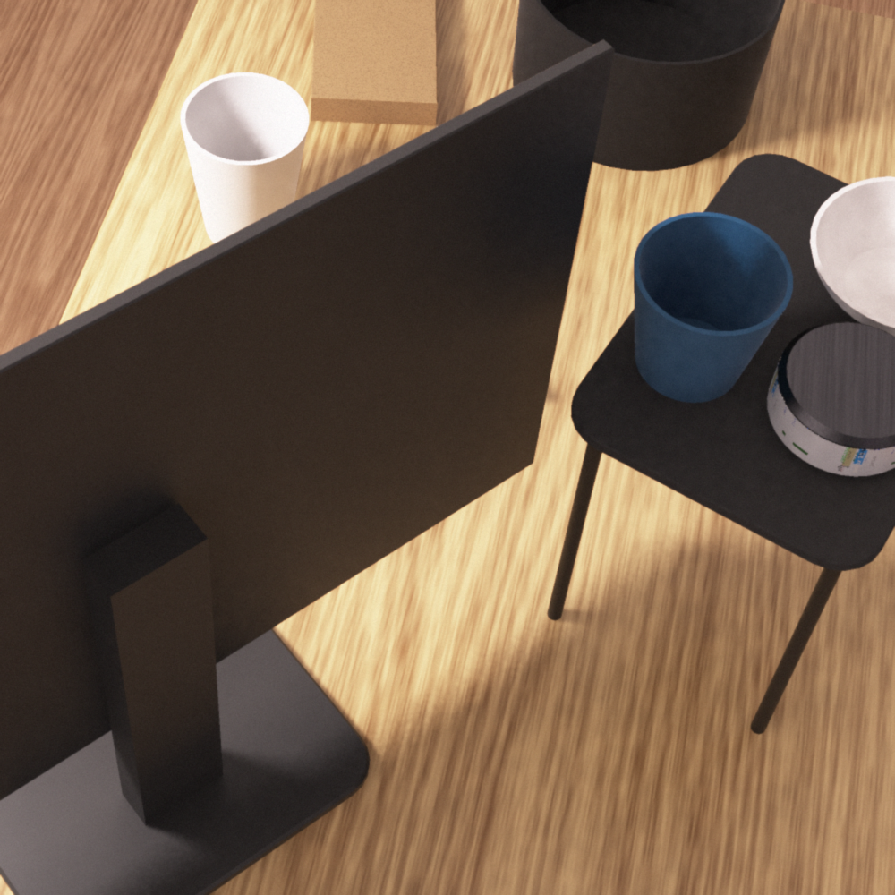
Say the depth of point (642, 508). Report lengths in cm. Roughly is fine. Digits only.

126

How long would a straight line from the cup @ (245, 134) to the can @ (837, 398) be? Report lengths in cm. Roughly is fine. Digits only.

55

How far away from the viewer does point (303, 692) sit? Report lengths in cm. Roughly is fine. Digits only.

115

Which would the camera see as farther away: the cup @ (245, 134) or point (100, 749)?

cup @ (245, 134)

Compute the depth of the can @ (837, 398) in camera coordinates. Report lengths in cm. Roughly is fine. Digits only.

98

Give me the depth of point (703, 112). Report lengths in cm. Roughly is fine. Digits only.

139

